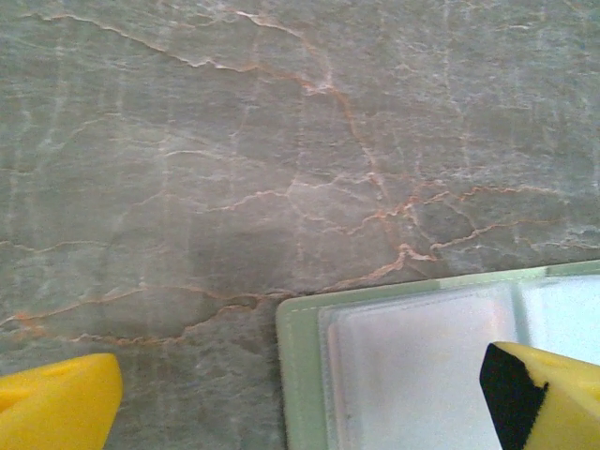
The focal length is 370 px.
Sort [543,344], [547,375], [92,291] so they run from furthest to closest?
[543,344], [92,291], [547,375]

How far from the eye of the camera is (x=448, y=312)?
0.130 metres

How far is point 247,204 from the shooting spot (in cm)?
12.5

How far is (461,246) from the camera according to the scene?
5.32 inches

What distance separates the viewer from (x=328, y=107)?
133 millimetres

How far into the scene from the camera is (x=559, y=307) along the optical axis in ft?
0.453

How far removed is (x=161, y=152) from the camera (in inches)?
4.81

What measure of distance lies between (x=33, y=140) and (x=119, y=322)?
0.064 m

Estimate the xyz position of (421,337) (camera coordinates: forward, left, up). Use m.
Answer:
(0.128, -0.044, -0.039)

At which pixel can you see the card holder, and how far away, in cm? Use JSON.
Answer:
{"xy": [422, 366], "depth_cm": 12.7}

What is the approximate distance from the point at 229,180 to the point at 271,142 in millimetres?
20

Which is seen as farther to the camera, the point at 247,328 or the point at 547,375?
the point at 247,328

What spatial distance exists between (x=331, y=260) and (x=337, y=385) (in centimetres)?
4.2

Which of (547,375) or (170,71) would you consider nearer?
(547,375)

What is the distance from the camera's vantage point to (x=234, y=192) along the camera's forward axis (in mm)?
124

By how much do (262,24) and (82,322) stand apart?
117 millimetres

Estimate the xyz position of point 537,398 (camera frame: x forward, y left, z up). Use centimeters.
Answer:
(7.3, -4.8, -3.5)

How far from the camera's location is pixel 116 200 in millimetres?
119
